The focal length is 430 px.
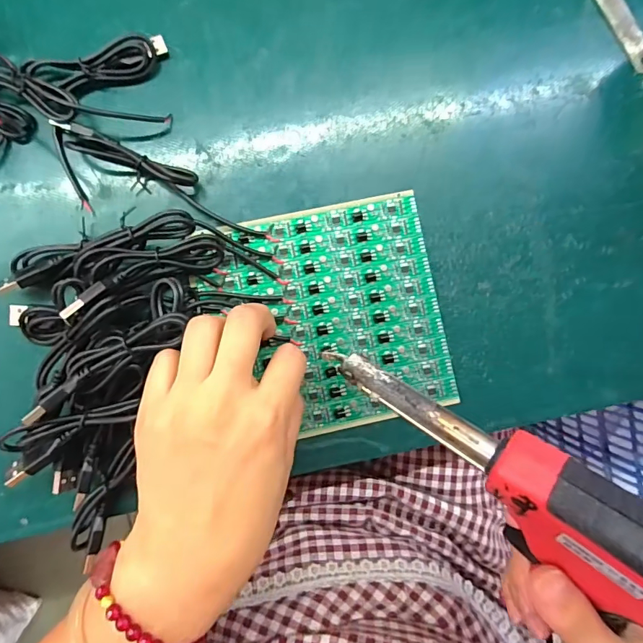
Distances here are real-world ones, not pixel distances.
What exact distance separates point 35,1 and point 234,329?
0.260 m

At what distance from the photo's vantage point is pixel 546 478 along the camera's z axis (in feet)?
0.622

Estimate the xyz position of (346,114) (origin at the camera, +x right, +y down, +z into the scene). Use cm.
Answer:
(1.6, -13.8, 28.2)

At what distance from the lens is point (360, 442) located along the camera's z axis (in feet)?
0.939

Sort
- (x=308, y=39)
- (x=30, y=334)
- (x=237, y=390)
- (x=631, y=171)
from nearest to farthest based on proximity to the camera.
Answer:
(x=237, y=390)
(x=30, y=334)
(x=308, y=39)
(x=631, y=171)

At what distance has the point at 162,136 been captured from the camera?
27.2 cm

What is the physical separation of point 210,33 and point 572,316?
30.6 cm

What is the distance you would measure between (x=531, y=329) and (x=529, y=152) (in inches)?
4.75

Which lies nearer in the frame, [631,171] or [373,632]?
[373,632]

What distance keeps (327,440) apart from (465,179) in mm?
197

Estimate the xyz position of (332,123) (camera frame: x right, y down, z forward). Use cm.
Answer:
(0.7, -13.1, 28.1)

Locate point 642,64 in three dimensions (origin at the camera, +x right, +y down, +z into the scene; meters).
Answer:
(0.220, -0.177, 0.301)

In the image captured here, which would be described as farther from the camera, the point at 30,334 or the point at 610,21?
the point at 610,21

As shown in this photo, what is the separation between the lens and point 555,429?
0.944 m

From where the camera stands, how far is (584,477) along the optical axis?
189 mm

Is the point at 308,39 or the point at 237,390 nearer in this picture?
the point at 237,390

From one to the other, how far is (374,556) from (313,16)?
1.256 ft

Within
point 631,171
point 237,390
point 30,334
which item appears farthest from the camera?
point 631,171

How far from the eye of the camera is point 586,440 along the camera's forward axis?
85.2 cm

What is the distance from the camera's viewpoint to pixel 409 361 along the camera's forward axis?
0.287 metres

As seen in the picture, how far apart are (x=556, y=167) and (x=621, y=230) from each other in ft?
0.199

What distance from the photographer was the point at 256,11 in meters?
0.275

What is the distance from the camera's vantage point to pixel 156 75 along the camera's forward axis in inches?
10.62
